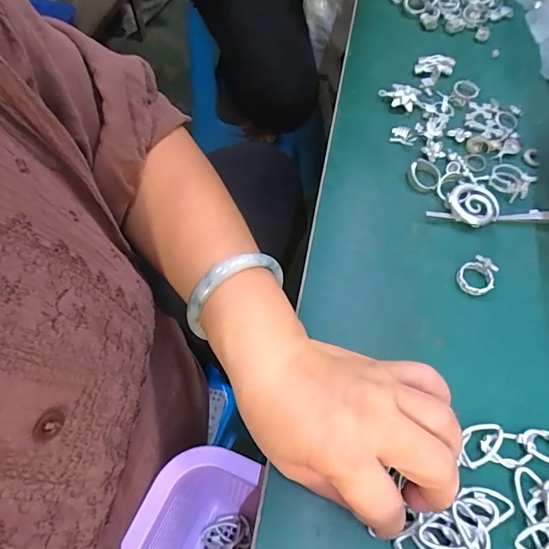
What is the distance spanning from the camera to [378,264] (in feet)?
1.06

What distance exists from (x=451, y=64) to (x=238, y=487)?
41.8 centimetres

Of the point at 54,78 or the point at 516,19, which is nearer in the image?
the point at 54,78

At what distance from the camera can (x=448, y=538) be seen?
0.741ft

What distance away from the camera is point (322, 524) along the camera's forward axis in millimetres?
242

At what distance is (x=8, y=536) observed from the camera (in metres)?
0.16

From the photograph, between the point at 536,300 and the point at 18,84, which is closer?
the point at 18,84

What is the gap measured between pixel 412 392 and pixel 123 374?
0.475ft

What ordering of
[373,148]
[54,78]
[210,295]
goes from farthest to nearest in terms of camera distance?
[373,148], [210,295], [54,78]

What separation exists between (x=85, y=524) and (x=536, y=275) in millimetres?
322

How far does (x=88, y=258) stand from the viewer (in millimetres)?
201

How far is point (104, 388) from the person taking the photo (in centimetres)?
19.6

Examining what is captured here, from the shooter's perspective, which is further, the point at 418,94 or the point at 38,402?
the point at 418,94

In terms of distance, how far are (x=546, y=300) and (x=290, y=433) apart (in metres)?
0.22

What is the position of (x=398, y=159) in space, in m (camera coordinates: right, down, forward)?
(0.106, -0.098, 0.363)

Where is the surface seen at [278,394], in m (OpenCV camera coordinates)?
(0.002, 0.060, 0.213)

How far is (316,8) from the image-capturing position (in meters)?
0.74

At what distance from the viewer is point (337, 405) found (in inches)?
8.06

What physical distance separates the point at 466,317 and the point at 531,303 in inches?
2.04

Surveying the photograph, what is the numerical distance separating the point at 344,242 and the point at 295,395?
0.15 m

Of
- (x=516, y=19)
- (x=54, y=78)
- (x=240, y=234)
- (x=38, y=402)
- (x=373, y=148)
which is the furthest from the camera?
(x=516, y=19)

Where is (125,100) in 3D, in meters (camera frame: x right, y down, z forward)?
(-0.087, -0.102, 0.248)

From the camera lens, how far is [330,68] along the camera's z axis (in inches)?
33.37
